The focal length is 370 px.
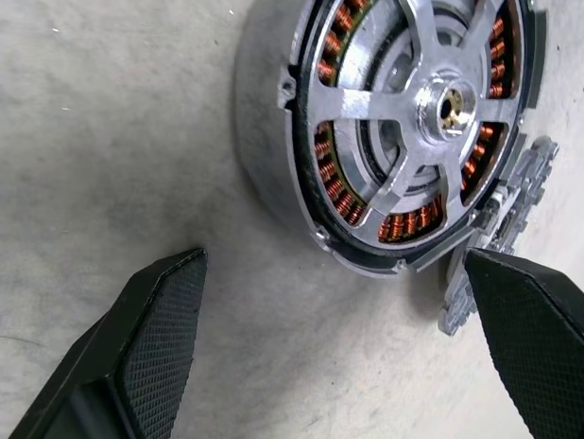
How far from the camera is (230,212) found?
95mm

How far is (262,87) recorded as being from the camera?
0.068 meters

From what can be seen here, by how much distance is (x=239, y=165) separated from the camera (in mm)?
92

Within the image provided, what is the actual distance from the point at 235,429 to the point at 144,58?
11.5 cm

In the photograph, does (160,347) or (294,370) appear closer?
(160,347)

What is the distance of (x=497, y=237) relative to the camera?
6.20 inches

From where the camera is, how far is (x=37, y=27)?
0.202 feet

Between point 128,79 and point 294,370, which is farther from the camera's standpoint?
point 294,370

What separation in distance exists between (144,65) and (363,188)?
5.7cm

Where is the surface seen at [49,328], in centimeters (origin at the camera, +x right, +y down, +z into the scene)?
(-5.2, 2.3, 7.9)

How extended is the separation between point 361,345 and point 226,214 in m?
0.091

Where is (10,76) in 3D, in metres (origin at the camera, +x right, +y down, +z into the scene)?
(-0.047, -0.024, 0.062)

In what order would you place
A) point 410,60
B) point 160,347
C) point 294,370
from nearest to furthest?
point 160,347 < point 410,60 < point 294,370

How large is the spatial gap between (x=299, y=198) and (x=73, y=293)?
5.3cm

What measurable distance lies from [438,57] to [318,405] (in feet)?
0.428

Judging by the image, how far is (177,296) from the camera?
0.236 ft

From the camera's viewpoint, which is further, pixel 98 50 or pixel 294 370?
pixel 294 370

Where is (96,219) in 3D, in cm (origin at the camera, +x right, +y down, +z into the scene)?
(-4.1, 0.0, 7.7)

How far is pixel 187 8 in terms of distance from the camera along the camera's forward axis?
7.4cm

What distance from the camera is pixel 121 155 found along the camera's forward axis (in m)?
0.076

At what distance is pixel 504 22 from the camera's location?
110mm

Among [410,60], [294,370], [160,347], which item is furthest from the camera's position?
[294,370]
